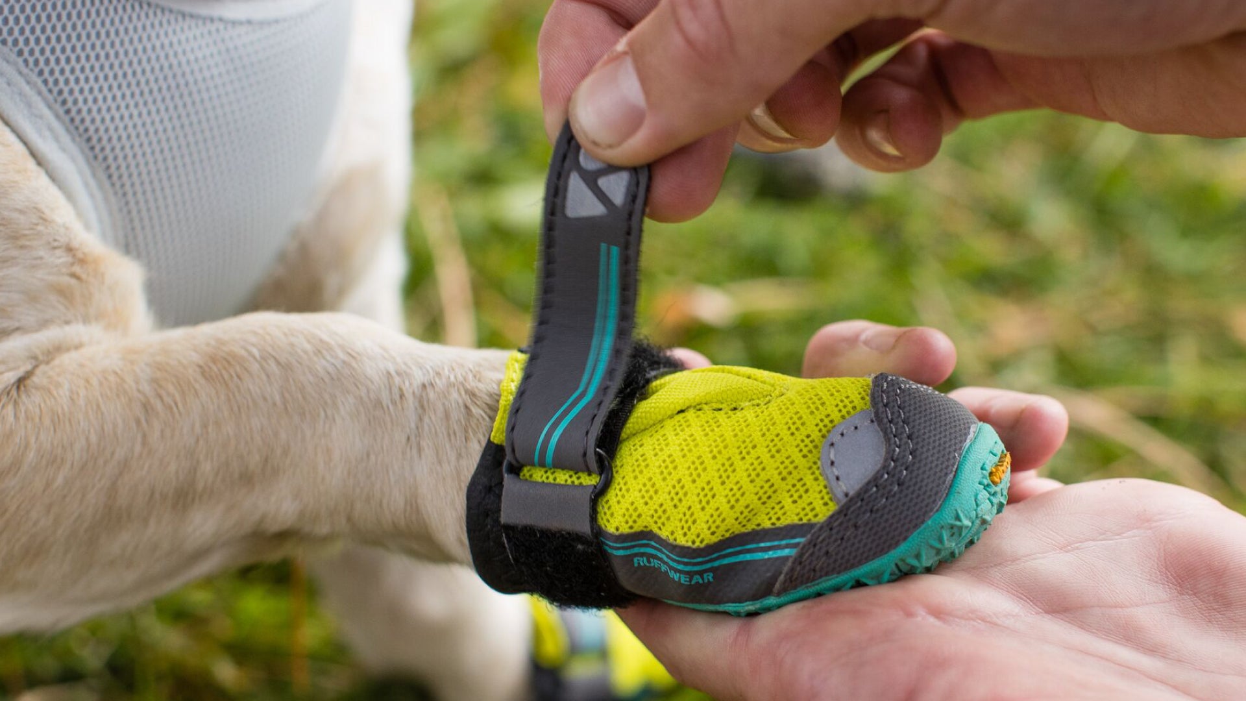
Who's closer to the camera, the spot at pixel (139,73) or the teal rubber sole near (921,544)? Answer: the teal rubber sole near (921,544)
Determine whether the black velcro strap near (552,546) is positioned at a distance of less than 20 centimeters from the camera. Return a boolean. Answer: false
So how far away from us is the green mesh boot near (703,448) in this picture in cm? No need to be exact. Answer: about 30 centimeters
How far from the camera would you say the gray strap with teal stripe near (574,337) is in cm? No need to be exact. Answer: about 32 centimeters
Find the depth of the spot at pixel (126,465). I need it in cm. No need to be exact. Answer: about 33 centimeters
Can you tell how far the spot at pixel (694,41) is from the camera in cm? No need to be exact. Answer: about 30 centimeters
Could you estimate how far the spot at pixel (785,417) is from the camera in cm? No need to be exact. Answer: about 30 centimeters
For the log: distance between the spot at pixel (139,73) and the teal rubber sole near (921,544) in cm? No need to be exact. Answer: about 20 centimeters
